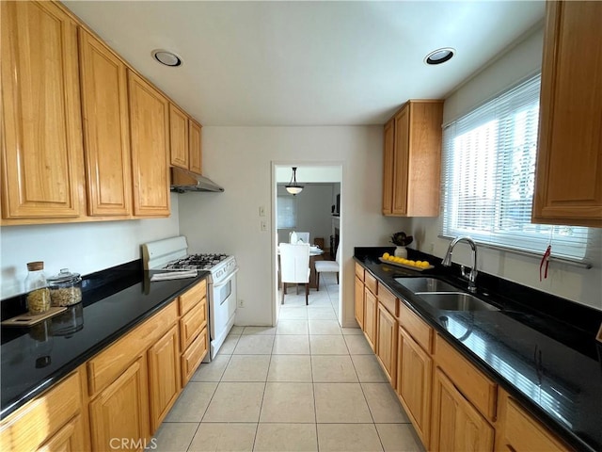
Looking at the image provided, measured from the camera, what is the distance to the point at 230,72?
5.67ft

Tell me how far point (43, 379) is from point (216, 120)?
2529 mm

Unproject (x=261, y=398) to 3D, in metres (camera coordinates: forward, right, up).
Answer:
(1.84, -0.30, -1.34)

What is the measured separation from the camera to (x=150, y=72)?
1.72 metres

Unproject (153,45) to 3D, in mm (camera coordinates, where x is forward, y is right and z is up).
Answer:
(1438, -894, 1094)

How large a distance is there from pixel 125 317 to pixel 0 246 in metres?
0.68

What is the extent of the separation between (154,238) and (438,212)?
2.83 metres

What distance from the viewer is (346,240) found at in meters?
2.92

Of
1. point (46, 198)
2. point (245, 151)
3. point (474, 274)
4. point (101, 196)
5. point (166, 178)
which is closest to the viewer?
point (46, 198)

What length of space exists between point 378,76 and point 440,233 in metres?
1.49

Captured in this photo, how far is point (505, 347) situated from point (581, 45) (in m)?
1.16

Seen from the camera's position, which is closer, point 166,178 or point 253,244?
point 166,178

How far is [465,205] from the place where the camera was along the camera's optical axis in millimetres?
1931

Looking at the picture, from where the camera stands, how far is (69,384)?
2.82ft

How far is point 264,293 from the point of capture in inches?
117

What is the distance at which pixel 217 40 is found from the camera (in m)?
1.39

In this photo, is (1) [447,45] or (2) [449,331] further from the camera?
(1) [447,45]

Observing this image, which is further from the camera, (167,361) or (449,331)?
(167,361)

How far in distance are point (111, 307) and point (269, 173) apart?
1992 millimetres

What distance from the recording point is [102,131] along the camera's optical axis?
55.6 inches

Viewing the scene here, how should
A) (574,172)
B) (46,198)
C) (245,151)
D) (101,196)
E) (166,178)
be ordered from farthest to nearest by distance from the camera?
(245,151), (166,178), (101,196), (46,198), (574,172)

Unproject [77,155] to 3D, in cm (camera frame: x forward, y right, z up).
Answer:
(125, -117, 37)

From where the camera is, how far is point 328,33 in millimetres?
1335
